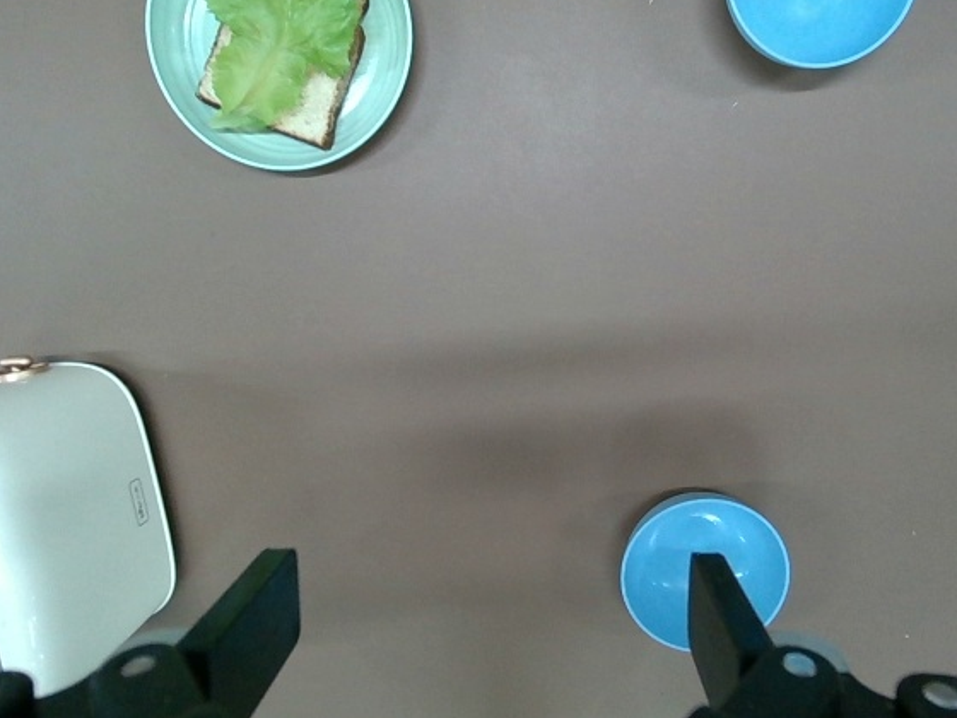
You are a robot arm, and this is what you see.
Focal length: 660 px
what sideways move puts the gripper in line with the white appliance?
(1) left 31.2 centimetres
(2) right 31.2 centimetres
(1) left 31.2 centimetres

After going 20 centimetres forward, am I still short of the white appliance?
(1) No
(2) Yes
(2) Yes

